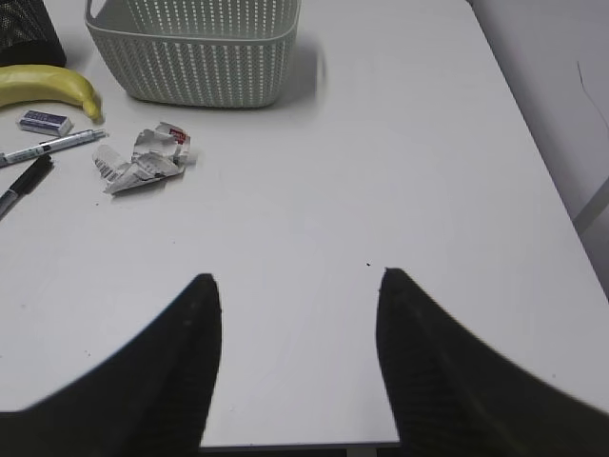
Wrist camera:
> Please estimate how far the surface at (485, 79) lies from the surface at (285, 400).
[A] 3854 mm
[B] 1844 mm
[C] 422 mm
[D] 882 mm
C
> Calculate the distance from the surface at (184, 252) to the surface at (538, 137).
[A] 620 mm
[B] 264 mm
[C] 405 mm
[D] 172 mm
C
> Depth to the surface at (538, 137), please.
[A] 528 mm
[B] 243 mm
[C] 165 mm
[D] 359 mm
A
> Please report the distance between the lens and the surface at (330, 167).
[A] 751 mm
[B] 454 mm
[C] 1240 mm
B
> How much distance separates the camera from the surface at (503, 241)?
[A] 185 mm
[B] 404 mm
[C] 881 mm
B
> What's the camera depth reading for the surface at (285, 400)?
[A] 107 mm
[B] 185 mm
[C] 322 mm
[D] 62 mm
C
